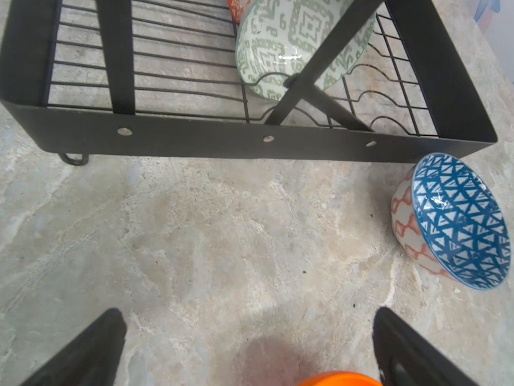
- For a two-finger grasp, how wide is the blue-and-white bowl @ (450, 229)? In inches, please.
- The breadth of the blue-and-white bowl @ (450, 229) is about 4.7 in.
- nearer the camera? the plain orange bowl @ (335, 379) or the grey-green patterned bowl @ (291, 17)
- Between the grey-green patterned bowl @ (291, 17) and the plain orange bowl @ (335, 379), the nearer to the camera turns out to be the plain orange bowl.
